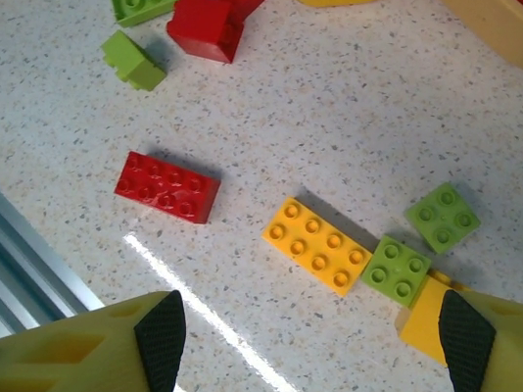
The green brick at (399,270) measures three centimetres across.
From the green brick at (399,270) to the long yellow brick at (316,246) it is five centimetres.
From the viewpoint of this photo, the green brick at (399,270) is twenty-three centimetres away.
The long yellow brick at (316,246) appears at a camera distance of twenty-three centimetres.
